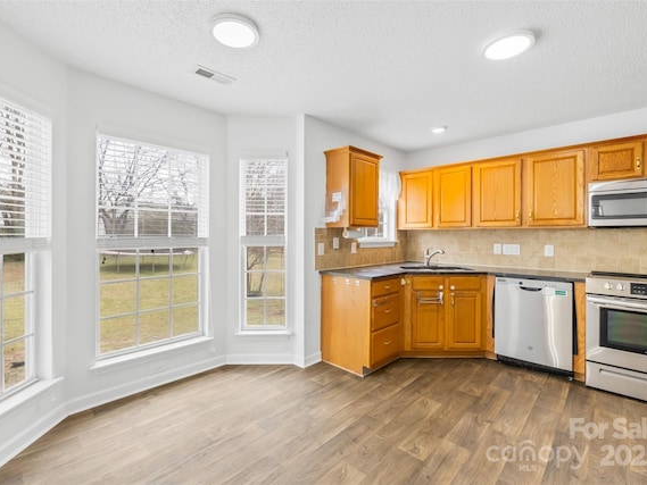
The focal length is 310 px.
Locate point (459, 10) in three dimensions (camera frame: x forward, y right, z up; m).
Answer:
(1.71, 0.75, 1.27)

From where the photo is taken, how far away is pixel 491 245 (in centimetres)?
396

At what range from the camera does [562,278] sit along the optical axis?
293 cm

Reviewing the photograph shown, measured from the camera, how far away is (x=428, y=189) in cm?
414

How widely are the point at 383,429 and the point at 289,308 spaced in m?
1.53

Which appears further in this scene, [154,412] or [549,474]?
[154,412]

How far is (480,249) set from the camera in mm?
4043

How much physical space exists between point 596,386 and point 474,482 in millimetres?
1879

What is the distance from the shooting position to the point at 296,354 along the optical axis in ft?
10.8

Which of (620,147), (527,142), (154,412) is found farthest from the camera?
(527,142)

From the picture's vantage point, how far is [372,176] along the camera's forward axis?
3.52 meters

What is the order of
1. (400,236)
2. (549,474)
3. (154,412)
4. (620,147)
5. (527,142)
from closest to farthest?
(549,474) < (154,412) < (620,147) < (527,142) < (400,236)

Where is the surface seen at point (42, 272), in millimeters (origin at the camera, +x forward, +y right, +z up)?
(2193, -1982, -210)

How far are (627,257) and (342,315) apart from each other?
113 inches

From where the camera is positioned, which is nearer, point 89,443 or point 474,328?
point 89,443

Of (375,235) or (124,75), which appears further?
(375,235)

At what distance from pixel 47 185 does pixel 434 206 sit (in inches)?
153

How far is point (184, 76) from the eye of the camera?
96.6 inches

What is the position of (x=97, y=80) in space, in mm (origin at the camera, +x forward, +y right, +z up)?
(2440, -1776, 1275)

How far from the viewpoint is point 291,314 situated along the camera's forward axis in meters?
3.33

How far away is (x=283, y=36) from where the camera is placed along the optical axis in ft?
6.40

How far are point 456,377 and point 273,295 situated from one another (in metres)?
1.99

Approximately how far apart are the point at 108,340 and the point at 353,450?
2.15 meters
